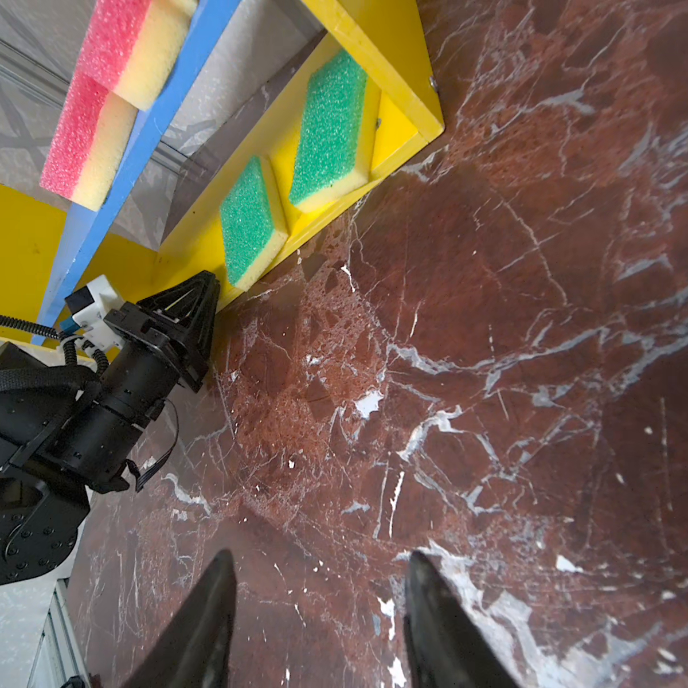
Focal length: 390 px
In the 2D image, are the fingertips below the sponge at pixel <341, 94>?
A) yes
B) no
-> A
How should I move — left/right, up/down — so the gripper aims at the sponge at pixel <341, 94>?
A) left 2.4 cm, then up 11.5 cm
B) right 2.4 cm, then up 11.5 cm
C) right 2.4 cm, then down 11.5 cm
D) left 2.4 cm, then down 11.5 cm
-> B
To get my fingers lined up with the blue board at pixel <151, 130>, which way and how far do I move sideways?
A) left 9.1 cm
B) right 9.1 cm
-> A
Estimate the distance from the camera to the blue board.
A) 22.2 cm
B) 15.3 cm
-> A
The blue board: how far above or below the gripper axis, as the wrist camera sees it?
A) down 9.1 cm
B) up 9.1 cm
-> B
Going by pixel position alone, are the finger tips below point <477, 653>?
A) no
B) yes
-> A
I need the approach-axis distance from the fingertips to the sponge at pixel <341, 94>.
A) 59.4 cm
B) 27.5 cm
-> B
